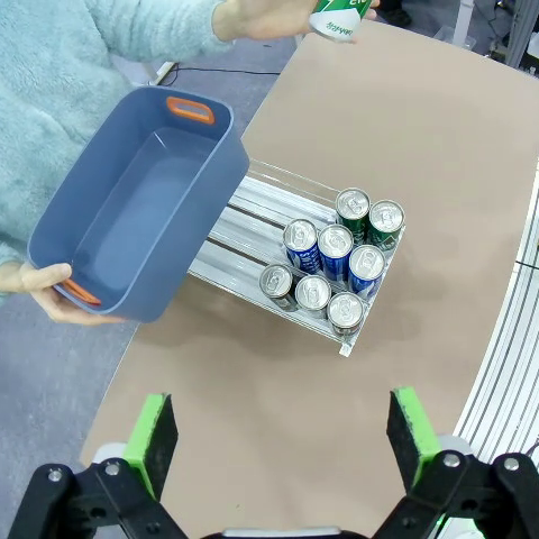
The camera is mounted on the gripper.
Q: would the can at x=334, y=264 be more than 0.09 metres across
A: No
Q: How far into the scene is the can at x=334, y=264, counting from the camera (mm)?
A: 594
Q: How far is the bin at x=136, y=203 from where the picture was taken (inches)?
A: 23.0
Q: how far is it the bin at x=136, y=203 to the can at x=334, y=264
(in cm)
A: 31.3
